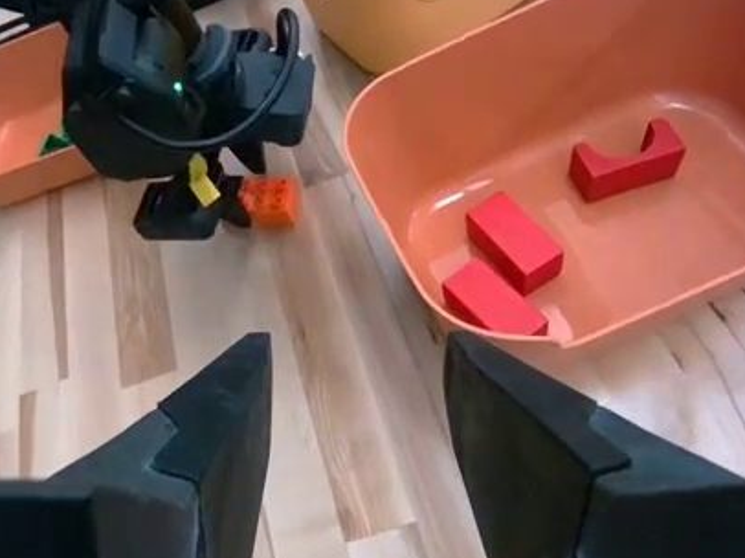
Input: Gripper yanks the red block @ (604, 175) sideways, camera view: which way does it go, right or left?
A. left B. right
Output: A
Input: Suppose I rotate this shot 90° clockwise to make it portrait. Will the red block @ (604, 175) sit lower or higher in the frame than the orange block @ (270, 199)?
A. lower B. higher
Output: A
